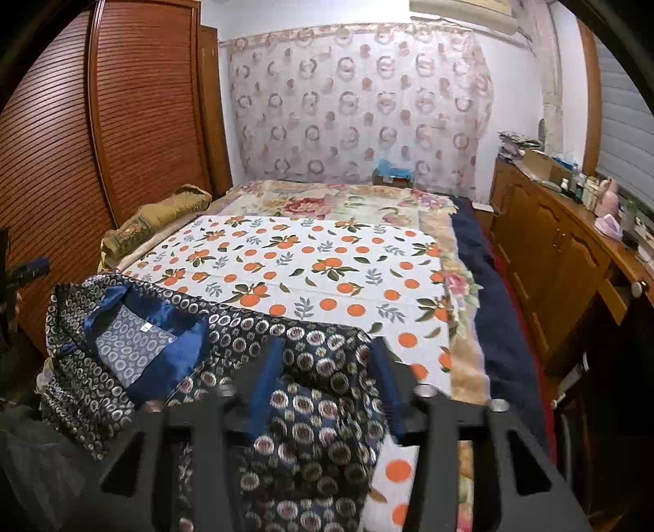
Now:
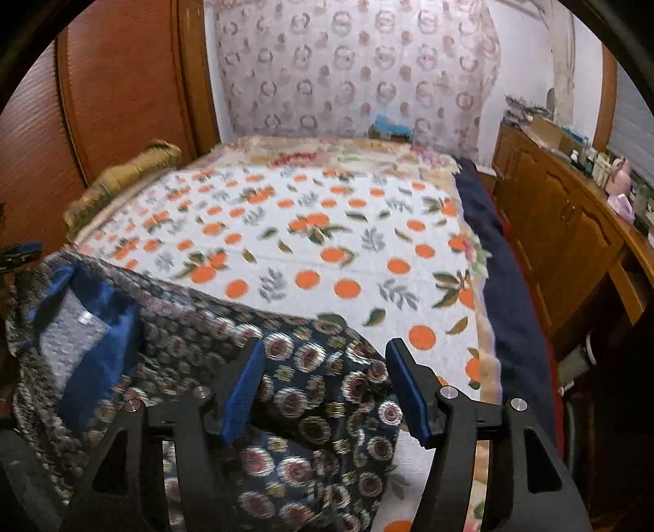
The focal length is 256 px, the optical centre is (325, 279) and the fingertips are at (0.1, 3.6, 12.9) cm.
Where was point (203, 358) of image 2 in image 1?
[262, 351]
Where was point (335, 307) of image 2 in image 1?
[347, 321]
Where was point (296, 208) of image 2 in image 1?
[316, 254]
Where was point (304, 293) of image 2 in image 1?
[326, 313]
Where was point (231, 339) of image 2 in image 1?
[283, 335]
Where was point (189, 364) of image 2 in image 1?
[249, 356]
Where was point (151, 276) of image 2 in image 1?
[205, 299]
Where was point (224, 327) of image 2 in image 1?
[278, 329]
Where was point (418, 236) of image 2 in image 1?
[407, 273]
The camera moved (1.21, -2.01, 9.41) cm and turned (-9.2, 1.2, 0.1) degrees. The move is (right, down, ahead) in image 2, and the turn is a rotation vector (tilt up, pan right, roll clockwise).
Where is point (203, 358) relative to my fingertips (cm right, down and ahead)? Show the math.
Same point in image 1: (262, 351)
Lens distortion: too large to triangulate
Estimated depth ≈ 14.3 cm
Right of the camera ≈ -7.7 cm
Down from the camera ≈ 5.0 cm
From the fingertips = (right, down, depth) - fingertips = (-7.7, 5.0, 14.3) - (0.1, 3.6, 12.9) = (-7.8, 1.4, 1.4) cm
Between the fingers? no
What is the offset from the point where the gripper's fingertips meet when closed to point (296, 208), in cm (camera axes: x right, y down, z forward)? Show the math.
Same point in image 1: (316, 254)
Lens distortion: too large to triangulate
Estimated depth ≈ 29.6 cm
Right of the camera ≈ -3.5 cm
Down from the camera ≈ -8.4 cm
From the fingertips = (right, down, depth) - fingertips = (-3.5, -8.4, 29.6) - (0.1, 3.6, 12.9) = (-3.6, -12.0, 16.7) cm
Between the fingers? no
